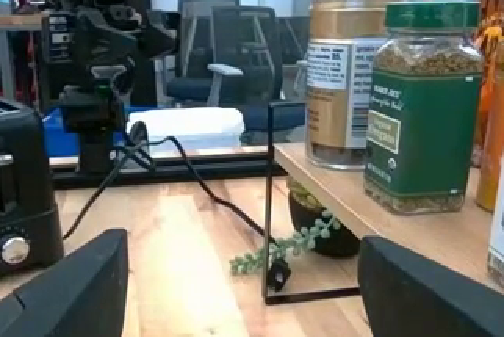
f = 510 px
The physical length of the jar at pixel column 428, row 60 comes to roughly 4.1 in.
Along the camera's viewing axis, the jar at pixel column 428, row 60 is 9.5 in out.
